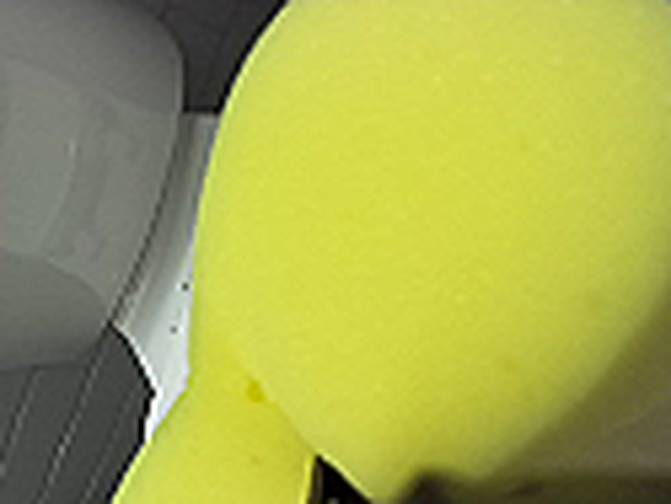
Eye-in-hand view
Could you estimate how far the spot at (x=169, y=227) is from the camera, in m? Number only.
0.382

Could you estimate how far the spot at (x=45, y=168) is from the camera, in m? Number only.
0.316

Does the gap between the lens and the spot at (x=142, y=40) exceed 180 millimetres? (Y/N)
Y

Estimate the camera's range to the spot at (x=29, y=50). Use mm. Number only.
296

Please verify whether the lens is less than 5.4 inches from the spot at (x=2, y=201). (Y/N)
N

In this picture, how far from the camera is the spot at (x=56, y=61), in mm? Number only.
309

